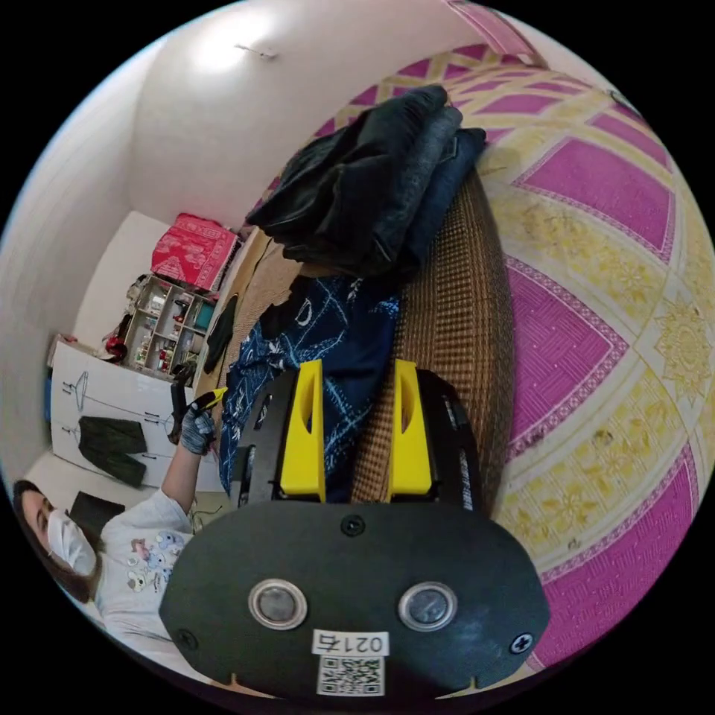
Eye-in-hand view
(1) Which would the camera see as farther away: the surface at 447,492 or the surface at 219,257?
Solution: the surface at 219,257
(2) The surface at 226,231 is how far from the surface at 436,520 in m?
Solution: 3.506 metres
(3) Please estimate how far the surface at 214,301 lies from the surface at 297,535. (in m)
Solution: 3.328 metres
(4) Compared to the surface at 439,272, how much farther from the lens is the surface at 214,301 in m?
Solution: 2.306 metres
(5) does the surface at 226,231 sit closer to the lens than the surface at 436,520 does
Return a boolean.
Solution: false
(6) How far from the camera would you say the surface at 297,535 is in m?
Solution: 0.042 metres
(7) Kindly provide the distance between the surface at 439,272 and the surface at 447,492. (in m)
Solution: 0.199 metres
